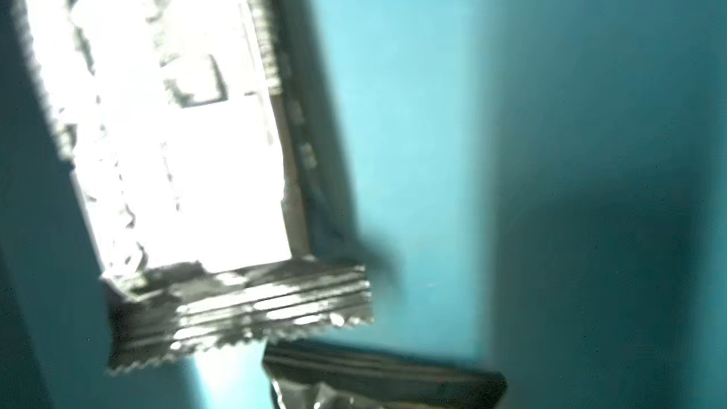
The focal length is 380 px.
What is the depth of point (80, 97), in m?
0.07
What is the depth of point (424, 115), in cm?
8.2
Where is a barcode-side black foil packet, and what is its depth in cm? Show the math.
Pixel: (145, 22)
Edge pixels: (58, 149), (289, 85)
Apparent span = sqrt((289 - 58)^2 + (149 - 85)^2) = 240 px
Physical span ≈ 4.3 cm
Distance from the camera = focal length * physical span / apparent span = 380 * 4.3 / 240 = 6.8 cm
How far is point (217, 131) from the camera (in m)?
0.07
